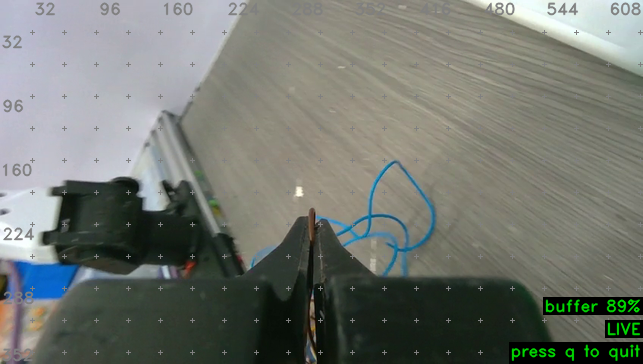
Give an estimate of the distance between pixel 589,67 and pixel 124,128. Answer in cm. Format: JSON {"result_cm": 66.1}
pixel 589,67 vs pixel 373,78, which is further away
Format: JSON {"result": "pixel 373,78"}
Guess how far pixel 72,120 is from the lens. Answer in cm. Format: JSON {"result_cm": 55.1}
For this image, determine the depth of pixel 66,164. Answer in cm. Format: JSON {"result_cm": 58.7}
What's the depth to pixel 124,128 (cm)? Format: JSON {"result_cm": 60.2}
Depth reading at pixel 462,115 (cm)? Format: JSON {"result_cm": 22.5}
